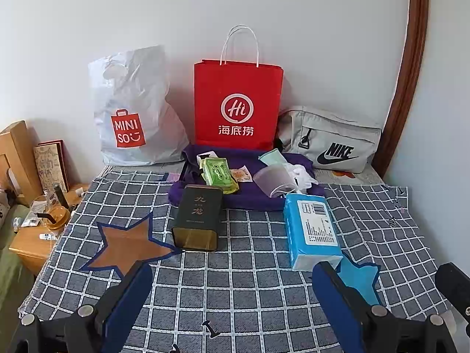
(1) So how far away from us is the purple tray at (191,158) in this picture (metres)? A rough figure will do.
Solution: roughly 0.59 metres
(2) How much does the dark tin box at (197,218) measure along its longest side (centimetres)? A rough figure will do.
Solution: roughly 13 centimetres
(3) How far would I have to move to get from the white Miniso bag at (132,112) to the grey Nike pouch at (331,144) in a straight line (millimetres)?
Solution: roughly 547 millimetres
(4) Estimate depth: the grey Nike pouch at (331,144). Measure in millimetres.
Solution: roughly 609 millimetres
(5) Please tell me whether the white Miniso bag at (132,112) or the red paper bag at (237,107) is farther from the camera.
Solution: the red paper bag
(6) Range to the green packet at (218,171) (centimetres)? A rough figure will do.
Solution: roughly 50 centimetres
